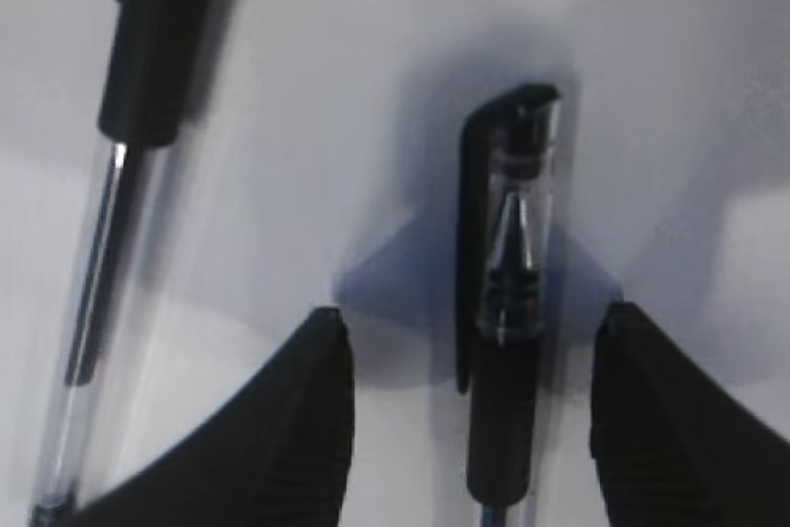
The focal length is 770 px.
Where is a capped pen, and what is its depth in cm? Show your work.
Position in the image: (508, 291)
Opposite edges: (455, 325), (542, 332)
Apparent size = √((542 - 455)² + (332 - 325)²) = 87 px
Actual size ≈ 1.3 cm
Distance = focal length · actual size / apparent size = 770 · 1.3 / 87 = 11.5 cm
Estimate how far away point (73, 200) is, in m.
0.118
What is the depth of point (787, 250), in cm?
11.3
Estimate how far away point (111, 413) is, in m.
0.133
